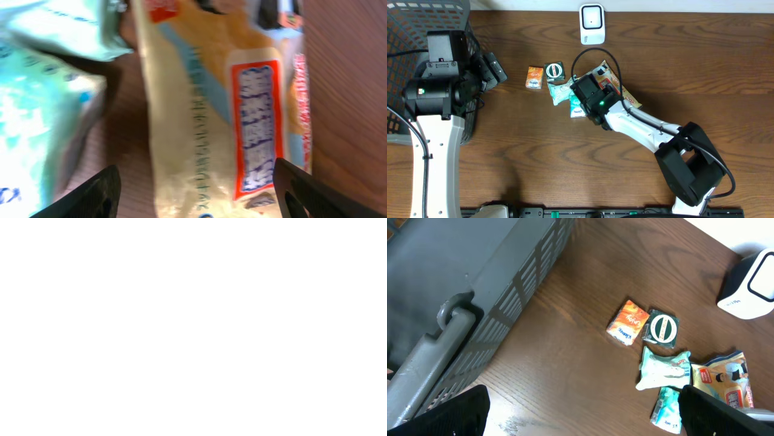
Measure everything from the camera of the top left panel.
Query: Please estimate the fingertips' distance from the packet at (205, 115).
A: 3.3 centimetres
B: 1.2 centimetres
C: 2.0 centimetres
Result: A
